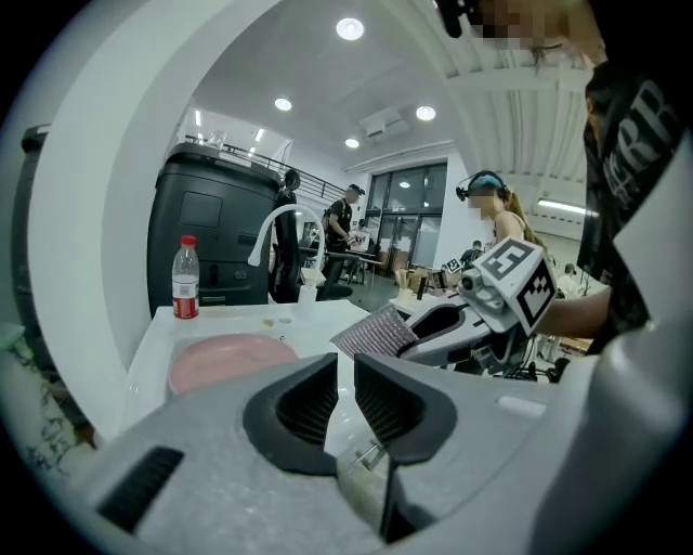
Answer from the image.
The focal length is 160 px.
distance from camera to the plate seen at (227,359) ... 0.9 ft
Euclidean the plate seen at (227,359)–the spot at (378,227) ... 21.3 ft
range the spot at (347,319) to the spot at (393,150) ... 20.7 ft
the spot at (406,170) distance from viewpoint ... 17.4 ft
